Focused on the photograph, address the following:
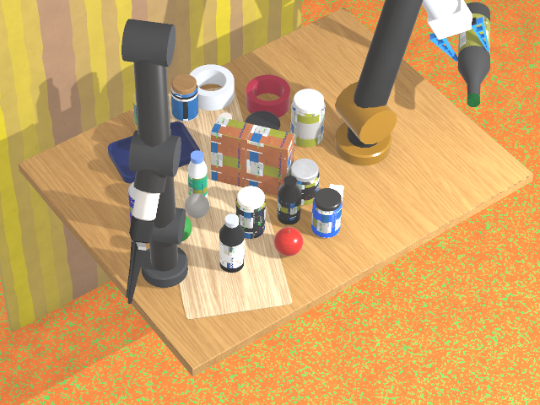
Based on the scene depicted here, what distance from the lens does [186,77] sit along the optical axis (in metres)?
3.650

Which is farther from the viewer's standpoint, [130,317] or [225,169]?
[130,317]

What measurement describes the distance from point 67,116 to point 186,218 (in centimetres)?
63.5

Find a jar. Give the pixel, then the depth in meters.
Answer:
[307, 117], 3.570 meters

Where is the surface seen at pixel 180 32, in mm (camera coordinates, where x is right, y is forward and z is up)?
(-231, 3959, 442)

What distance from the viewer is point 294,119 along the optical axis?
359.6cm

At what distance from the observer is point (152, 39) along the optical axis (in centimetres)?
279.3

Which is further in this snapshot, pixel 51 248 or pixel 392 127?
pixel 51 248

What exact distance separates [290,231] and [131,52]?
0.743 metres

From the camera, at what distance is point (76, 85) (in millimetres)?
3842

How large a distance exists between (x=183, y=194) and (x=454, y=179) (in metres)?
0.639

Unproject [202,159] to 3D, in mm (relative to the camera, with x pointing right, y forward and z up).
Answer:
(-151, 3437, 98)

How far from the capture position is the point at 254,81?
12.241 ft

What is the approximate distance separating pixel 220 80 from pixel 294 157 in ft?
0.983

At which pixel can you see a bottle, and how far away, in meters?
(289, 201), 3.427 meters

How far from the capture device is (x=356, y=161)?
3605 mm

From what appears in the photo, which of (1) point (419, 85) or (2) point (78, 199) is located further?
(1) point (419, 85)

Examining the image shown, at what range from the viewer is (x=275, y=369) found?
4.272 meters

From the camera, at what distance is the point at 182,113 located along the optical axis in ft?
12.047
